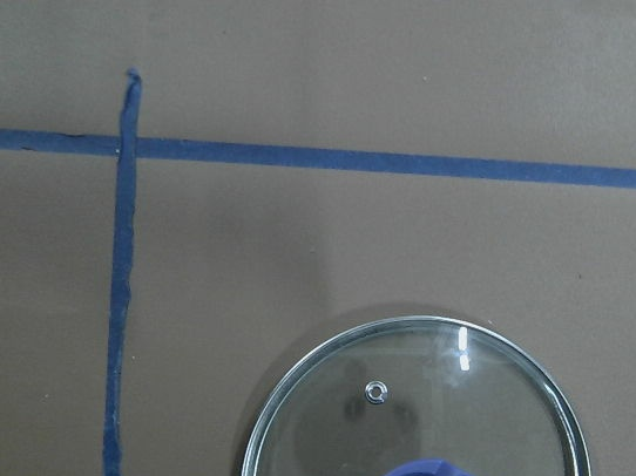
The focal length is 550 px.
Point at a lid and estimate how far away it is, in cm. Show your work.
Position in the image: (397, 392)
Endpoints: (250, 439), (582, 439)
Size in pixels = 582 − 250 = 332 px
Physical size ≈ 16.6 cm
Distance = focal length × physical size ÷ size in pixels = 550 × 16.6 ÷ 332 = 27.5 cm
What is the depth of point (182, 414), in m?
0.27
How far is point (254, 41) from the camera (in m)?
0.27
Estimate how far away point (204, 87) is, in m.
0.27
